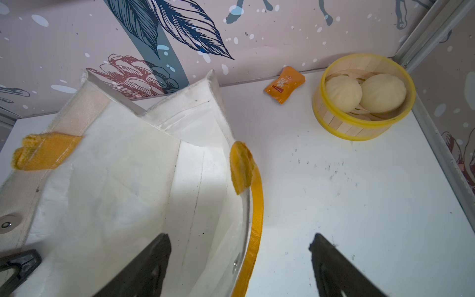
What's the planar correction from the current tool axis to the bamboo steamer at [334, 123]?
7.7 inches to the right / 1.0 inches down
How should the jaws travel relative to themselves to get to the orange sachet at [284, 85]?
4.4 inches to the right / 1.2 inches up / 14.9 inches forward
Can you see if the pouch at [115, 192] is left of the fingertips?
yes
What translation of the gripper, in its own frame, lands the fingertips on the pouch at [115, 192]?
7.3 inches to the left / 3.2 inches down / 5.2 inches forward
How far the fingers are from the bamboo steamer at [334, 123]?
13.0 inches
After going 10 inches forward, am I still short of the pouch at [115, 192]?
no
